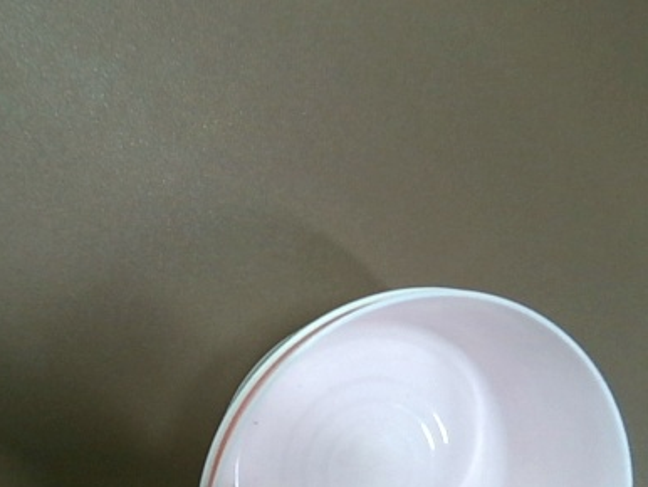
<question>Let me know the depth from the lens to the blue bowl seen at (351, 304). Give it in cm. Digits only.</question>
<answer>can't see any blue bowl</answer>
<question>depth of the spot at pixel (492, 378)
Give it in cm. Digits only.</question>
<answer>20</answer>
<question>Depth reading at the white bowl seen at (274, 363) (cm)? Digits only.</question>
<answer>18</answer>
